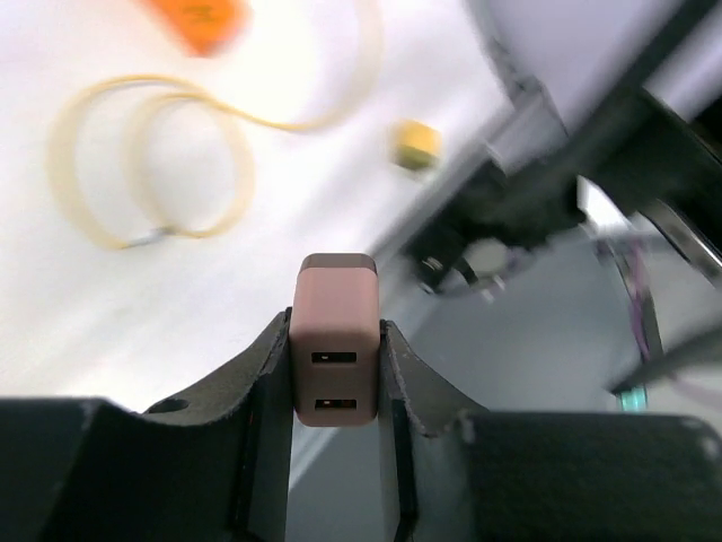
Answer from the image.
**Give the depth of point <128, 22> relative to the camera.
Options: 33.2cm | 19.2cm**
33.2cm

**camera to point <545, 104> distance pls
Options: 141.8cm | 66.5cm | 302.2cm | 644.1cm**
66.5cm

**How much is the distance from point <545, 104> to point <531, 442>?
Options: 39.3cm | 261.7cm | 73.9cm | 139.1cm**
73.9cm

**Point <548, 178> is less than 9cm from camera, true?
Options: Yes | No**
No

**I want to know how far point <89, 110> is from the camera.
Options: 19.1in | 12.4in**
12.4in

